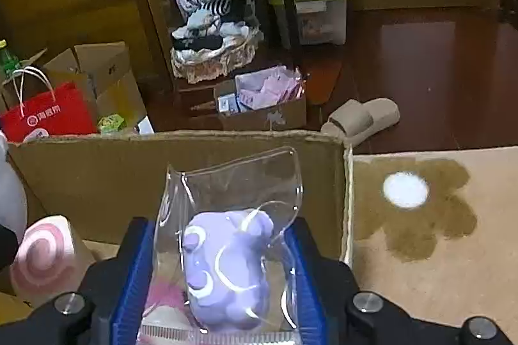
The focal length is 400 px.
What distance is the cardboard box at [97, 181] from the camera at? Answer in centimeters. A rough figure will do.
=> 25 cm
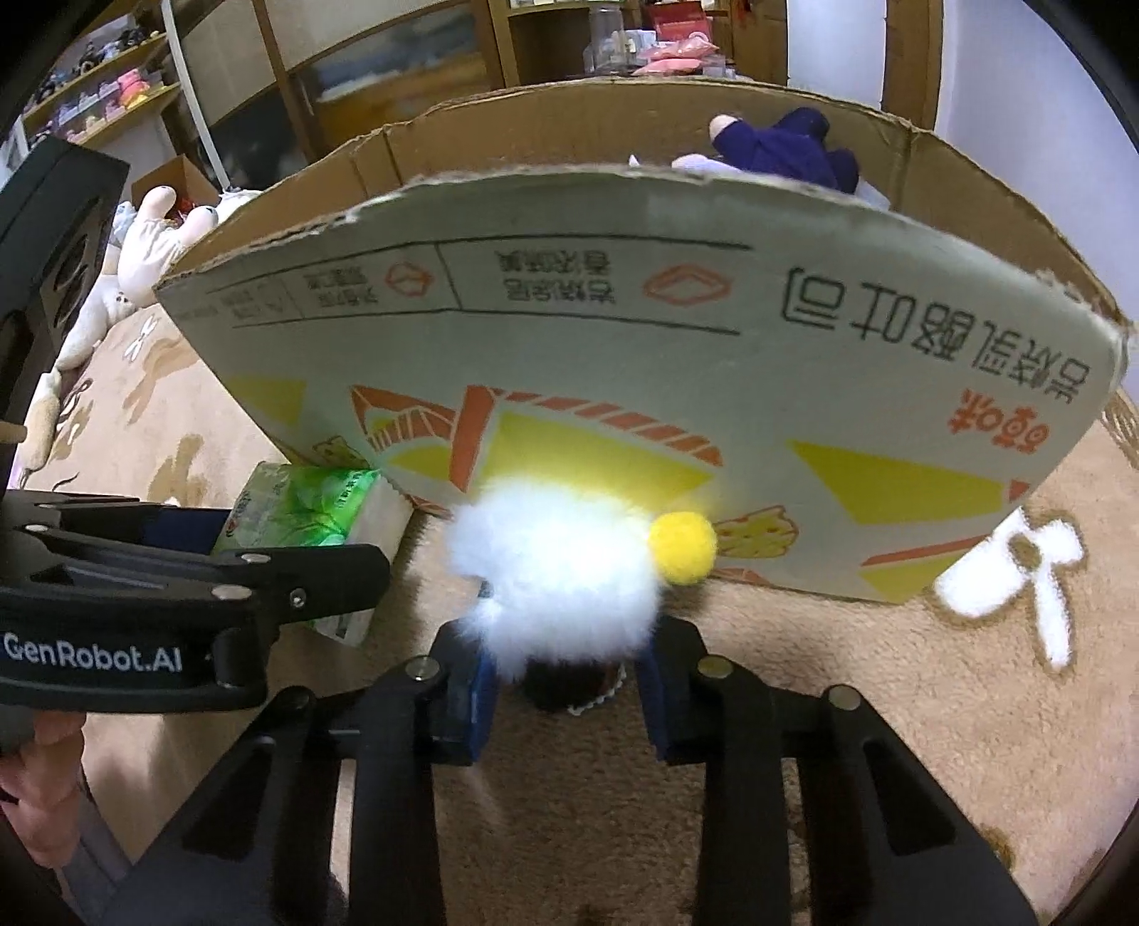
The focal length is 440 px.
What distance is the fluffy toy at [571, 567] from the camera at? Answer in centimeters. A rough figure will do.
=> 8 cm
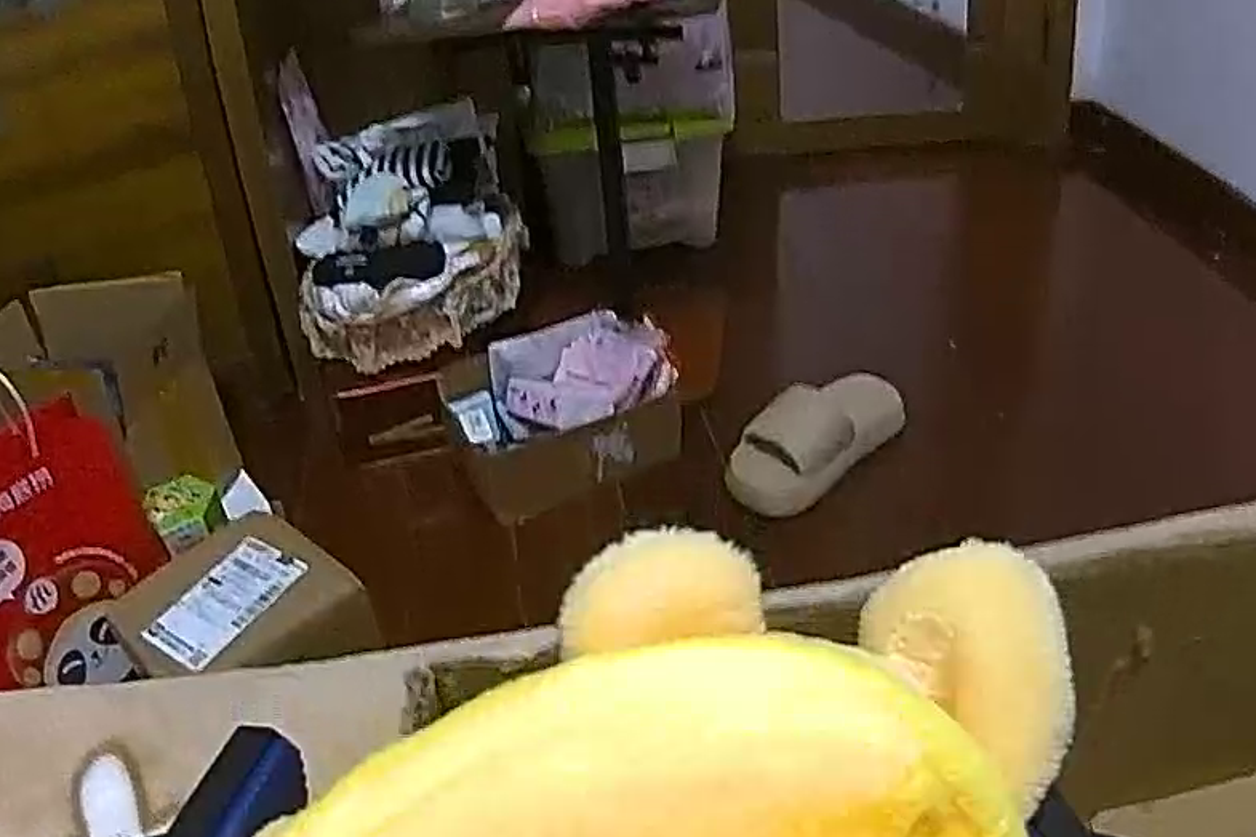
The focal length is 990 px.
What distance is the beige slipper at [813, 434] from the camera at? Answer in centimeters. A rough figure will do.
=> 100 cm
